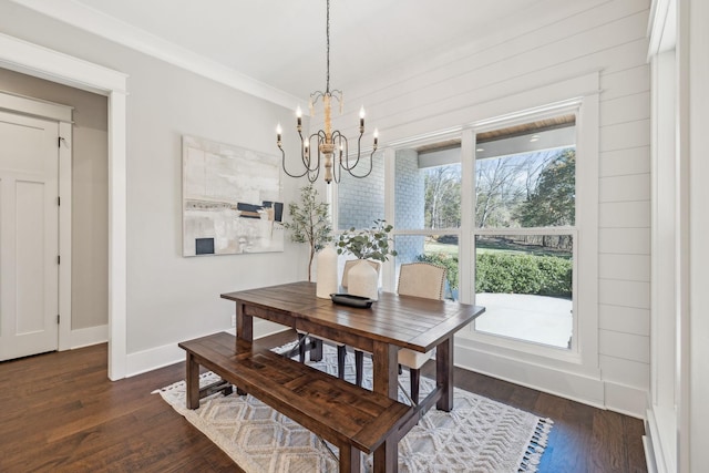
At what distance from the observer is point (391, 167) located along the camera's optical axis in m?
3.64

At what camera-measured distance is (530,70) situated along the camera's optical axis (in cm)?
258

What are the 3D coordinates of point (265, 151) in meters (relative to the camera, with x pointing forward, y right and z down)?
(3.82, -1.10, -1.05)

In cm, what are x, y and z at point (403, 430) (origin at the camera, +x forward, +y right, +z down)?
(158, 25, 99)

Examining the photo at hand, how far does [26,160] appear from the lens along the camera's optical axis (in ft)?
10.4

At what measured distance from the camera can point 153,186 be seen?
9.61ft

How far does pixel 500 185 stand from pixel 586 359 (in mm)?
1549

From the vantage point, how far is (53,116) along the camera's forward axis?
3297mm

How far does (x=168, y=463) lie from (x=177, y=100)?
3.05 meters

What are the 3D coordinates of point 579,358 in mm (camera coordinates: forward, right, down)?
(2371, 1729, 935)

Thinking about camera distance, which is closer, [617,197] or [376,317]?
[376,317]

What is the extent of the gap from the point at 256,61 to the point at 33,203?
9.04ft

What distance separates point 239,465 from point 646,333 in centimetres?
272

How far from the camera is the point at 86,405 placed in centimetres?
226

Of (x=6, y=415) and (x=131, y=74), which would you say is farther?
(x=131, y=74)

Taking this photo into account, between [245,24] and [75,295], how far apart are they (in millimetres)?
3440

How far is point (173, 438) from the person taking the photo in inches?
75.4

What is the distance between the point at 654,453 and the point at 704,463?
1172 millimetres

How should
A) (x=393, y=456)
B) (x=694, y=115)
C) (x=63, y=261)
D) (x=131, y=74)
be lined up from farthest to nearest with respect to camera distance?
(x=63, y=261) > (x=131, y=74) > (x=393, y=456) > (x=694, y=115)

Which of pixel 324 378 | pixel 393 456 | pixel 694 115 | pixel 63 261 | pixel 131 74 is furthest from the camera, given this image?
pixel 63 261

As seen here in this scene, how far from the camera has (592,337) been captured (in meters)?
2.31

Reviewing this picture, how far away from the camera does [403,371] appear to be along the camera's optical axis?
2.88 metres

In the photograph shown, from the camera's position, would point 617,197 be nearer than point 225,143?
Yes
